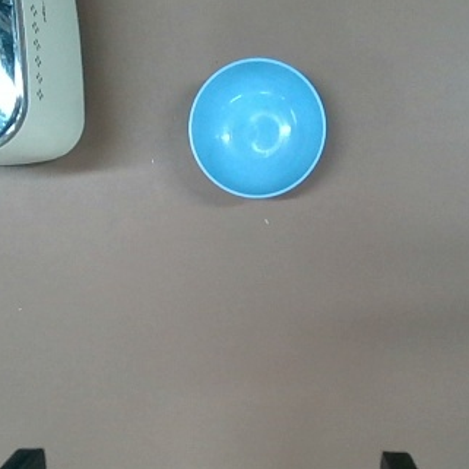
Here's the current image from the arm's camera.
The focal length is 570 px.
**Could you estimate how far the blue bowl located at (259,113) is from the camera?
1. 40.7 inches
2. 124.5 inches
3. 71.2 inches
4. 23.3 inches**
4.

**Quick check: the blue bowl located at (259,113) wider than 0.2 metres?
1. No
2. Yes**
1.

